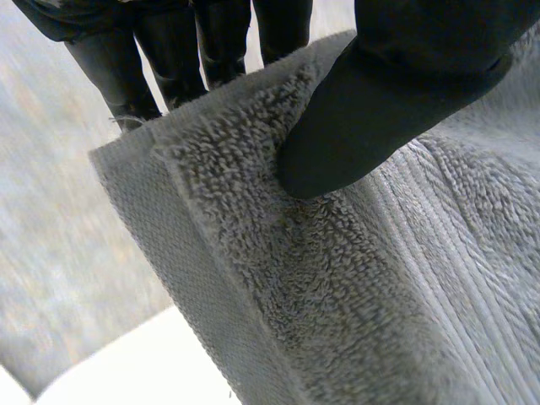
Input: Calculate the distance from the spot at 10,209 to the spot at 34,165.
A) 11.8 inches B) 6.2 inches C) 3.2 inches
Output: C) 3.2 inches
Input: How far away does the spot at 186,348 sit from the point where this was shot?
A) 13.1 inches B) 35.6 inches C) 21.6 inches
Output: C) 21.6 inches
Input: Report the depth value at the spot at 25,213.
A) 10.1 inches B) 21.6 inches C) 4.7 inches D) 46.4 inches
Output: B) 21.6 inches
Input: what depth is the spot at 18,230 at
A) 21.7 inches B) 38.0 inches
Output: A) 21.7 inches
Input: Quick one: depth of the spot at 34,165?
A) 10.0 inches B) 21.4 inches
Output: B) 21.4 inches
Input: How far away does the spot at 10,209 sit from the point where this was shot?
A) 21.3 inches B) 34.9 inches
Output: A) 21.3 inches
Input: Depth estimate for the spot at 117,349, please.
A) 5.1 inches B) 14.3 inches C) 8.5 inches D) 24.0 inches
Output: D) 24.0 inches
Input: So how far away from us is the spot at 83,243 in this picture?
A) 23.2 inches B) 7.5 inches C) 13.2 inches D) 4.2 inches
Output: A) 23.2 inches
